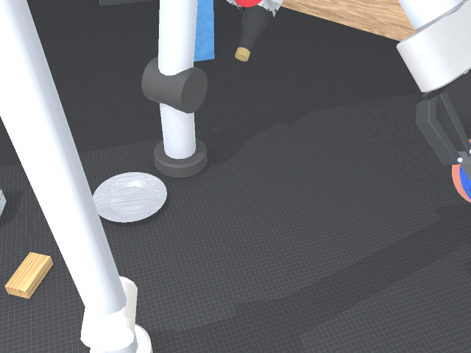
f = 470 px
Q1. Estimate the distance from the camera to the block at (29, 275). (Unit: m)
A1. 0.755 m, roughly.

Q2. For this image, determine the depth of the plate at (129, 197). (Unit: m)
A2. The depth is 0.920 m.

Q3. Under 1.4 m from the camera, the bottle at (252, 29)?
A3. Yes

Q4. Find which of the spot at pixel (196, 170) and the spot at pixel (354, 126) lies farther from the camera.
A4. The spot at pixel (354, 126) is the farther one.

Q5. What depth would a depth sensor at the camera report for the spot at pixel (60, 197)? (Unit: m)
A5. Estimated at 0.429 m.

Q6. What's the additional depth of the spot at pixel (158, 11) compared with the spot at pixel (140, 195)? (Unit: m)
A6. It's 2.331 m farther away.

